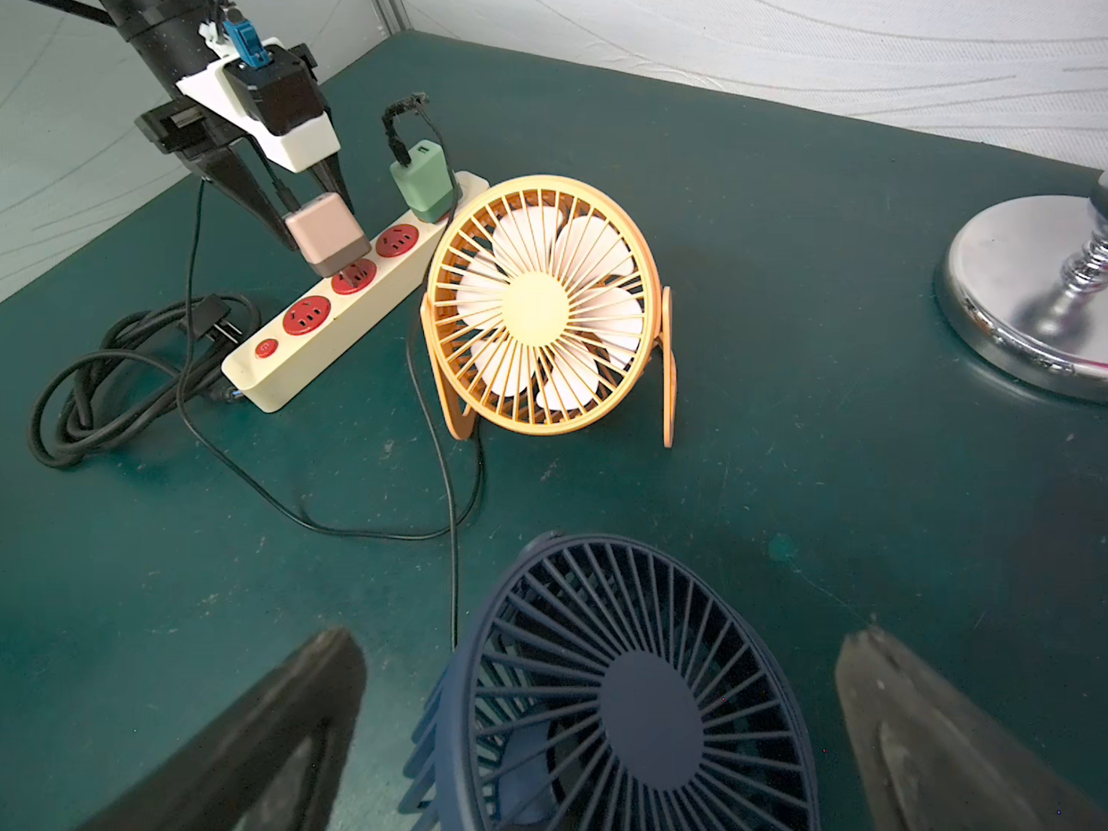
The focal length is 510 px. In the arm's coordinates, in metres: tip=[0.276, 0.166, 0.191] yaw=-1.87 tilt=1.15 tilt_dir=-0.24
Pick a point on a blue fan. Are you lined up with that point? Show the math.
Blue fan: pixel (611, 714)
Spot straight below the gripper: (622, 723)
Error right in the image ≈ -0.003 m
Error up in the image ≈ 0.002 m
Image right, in the arm's axes = (cos(yaw), sin(yaw)) = (cos(-1.87), sin(-1.87)) = (-0.295, -0.956)
Image up, in the arm's axes = (-sin(yaw), cos(yaw)) = (0.956, -0.295)
Move = error right × image right + error up × image up = -0.003 × (-0.295, -0.956) + 0.002 × (0.956, -0.295) = (0.003, 0.002) m
Goal = tip + move = (0.276, 0.166) + (0.003, 0.002) = (0.279, 0.168) m
Length of the move = √(0.003² + 0.002²) = 0.004 m
Lined up (within 0.02 m)? 0.004 < 0.02, so yes
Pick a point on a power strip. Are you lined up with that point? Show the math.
Power strip: pixel (306, 338)
Spot straight below the gripper: (622, 723)
Error right in the image ≈ -0.236 m
Error up in the image ≈ 0.239 m
Image right, in the arm's axes = (cos(yaw), sin(yaw)) = (cos(-1.87), sin(-1.87)) = (-0.295, -0.956)
Image up, in the arm's axes = (-sin(yaw), cos(yaw)) = (0.956, -0.295)
Move = error right × image right + error up × image up = -0.236 × (-0.295, -0.956) + 0.239 × (0.956, -0.295) = (0.298, 0.155) m
Goal = tip + move = (0.276, 0.166) + (0.298, 0.155) = (0.574, 0.321) m
Length of the move = √(0.298² + 0.155²) = 0.336 m
Lined up (within 0.02 m)? 0.336 ≥ 0.02, so no
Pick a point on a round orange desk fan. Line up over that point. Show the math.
Round orange desk fan: pixel (546, 303)
Spot straight below the gripper: (622, 723)
Error right in the image ≈ -0.037 m
Error up in the image ≈ 0.190 m
Image right, in the arm's axes = (cos(yaw), sin(yaw)) = (cos(-1.87), sin(-1.87)) = (-0.295, -0.956)
Image up, in the arm's axes = (-sin(yaw), cos(yaw)) = (0.956, -0.295)
Move = error right × image right + error up × image up = -0.037 × (-0.295, -0.956) + 0.190 × (0.956, -0.295) = (0.193, -0.021) m
Goal = tip + move = (0.276, 0.166) + (0.193, -0.021) = (0.469, 0.145) m
Length of the move = √(0.193² + (-0.021)²) = 0.194 m
Lined up already (within 0.02 m)? 0.194 ≥ 0.02, so no
